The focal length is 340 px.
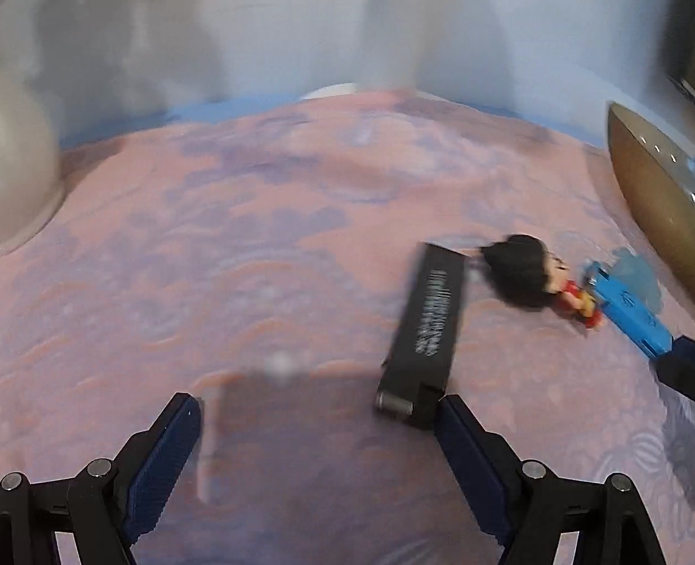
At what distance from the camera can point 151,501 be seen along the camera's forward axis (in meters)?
0.06

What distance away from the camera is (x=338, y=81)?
29.8cm

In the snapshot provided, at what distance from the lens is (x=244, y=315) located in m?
0.13

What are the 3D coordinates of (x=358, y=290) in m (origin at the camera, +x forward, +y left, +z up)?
(0.149, -0.005, -0.003)

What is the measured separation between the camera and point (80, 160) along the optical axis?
0.604ft

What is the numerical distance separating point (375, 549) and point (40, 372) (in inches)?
6.05

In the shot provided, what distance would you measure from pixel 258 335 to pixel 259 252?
0.04 meters

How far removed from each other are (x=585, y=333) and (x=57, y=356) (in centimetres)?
25.7

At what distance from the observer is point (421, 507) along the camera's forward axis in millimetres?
97

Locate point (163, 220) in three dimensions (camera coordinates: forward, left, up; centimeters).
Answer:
(16.0, 9.6, 3.4)

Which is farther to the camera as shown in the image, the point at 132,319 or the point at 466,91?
the point at 466,91

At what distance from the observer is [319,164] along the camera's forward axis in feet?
0.61

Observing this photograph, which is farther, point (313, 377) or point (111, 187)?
point (111, 187)

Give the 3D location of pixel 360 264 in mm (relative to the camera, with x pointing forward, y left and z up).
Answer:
(157, -6, 8)

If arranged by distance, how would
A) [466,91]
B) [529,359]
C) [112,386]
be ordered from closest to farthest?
[112,386], [529,359], [466,91]

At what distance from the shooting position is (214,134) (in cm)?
20.3

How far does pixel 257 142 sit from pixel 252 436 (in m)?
0.17

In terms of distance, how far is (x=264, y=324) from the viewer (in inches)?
5.24

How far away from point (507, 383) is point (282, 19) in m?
0.32

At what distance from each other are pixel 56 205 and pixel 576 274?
0.33 metres

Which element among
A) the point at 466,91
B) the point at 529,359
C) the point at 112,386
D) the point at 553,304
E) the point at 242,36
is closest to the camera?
the point at 112,386

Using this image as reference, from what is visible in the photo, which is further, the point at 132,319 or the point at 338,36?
the point at 338,36

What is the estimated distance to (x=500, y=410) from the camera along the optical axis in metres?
0.12
